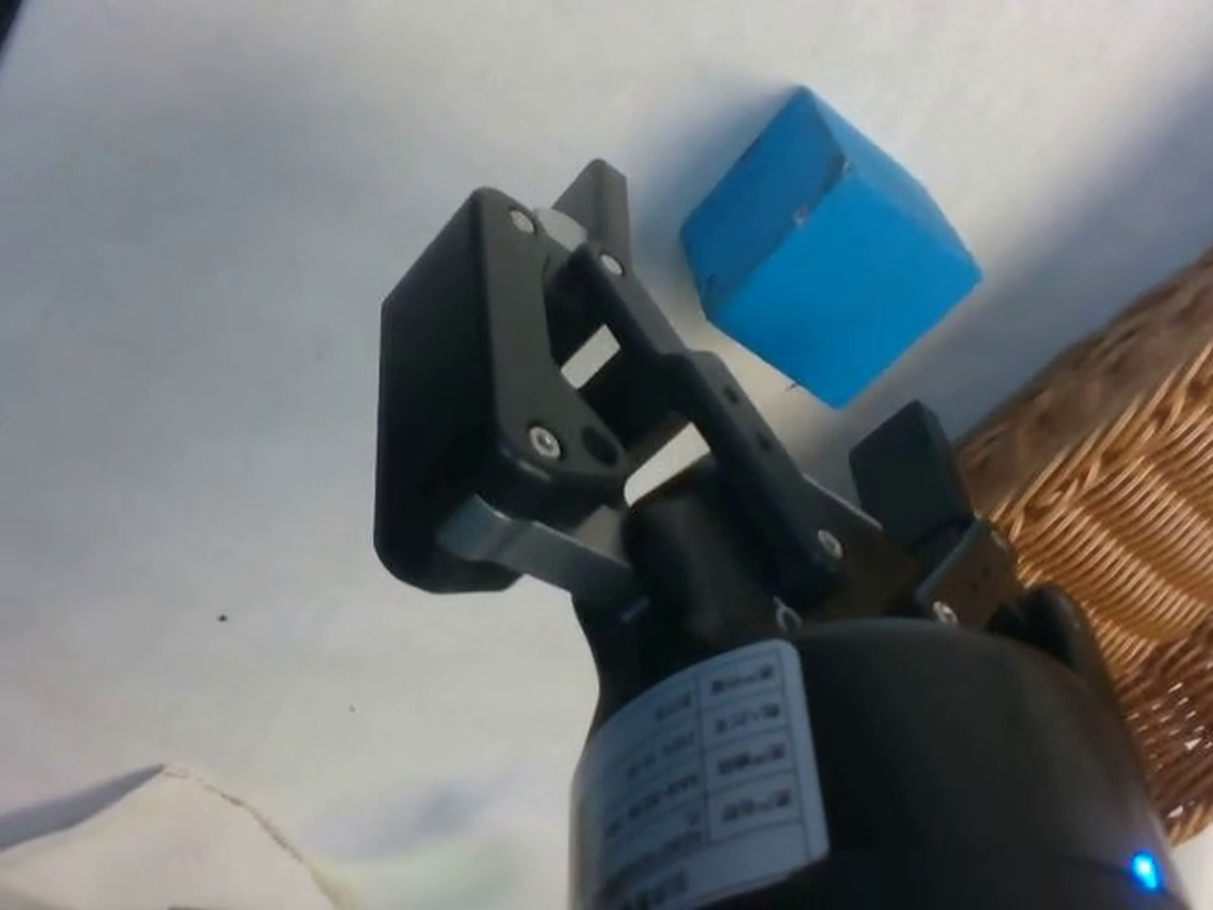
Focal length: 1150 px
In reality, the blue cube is 67 millimetres wide.
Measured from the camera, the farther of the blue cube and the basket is the basket.
